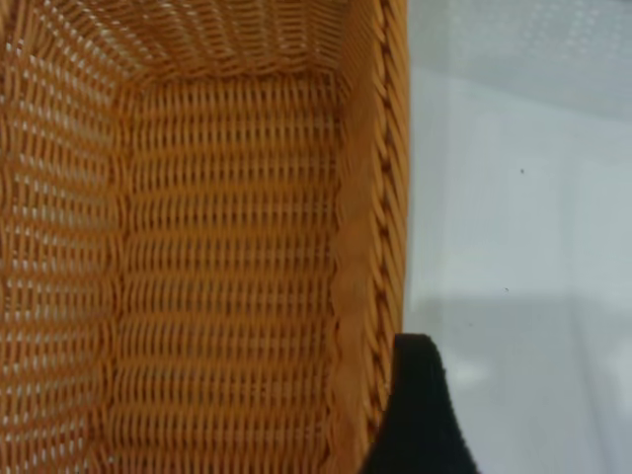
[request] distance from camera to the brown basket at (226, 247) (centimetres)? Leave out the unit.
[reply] 32.1
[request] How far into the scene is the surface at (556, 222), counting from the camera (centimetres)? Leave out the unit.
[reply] 30.4
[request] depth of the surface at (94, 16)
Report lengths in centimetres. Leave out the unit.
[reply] 30.6
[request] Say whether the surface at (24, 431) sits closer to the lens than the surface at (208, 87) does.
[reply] Yes
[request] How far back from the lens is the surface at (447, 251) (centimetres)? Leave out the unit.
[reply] 31.1
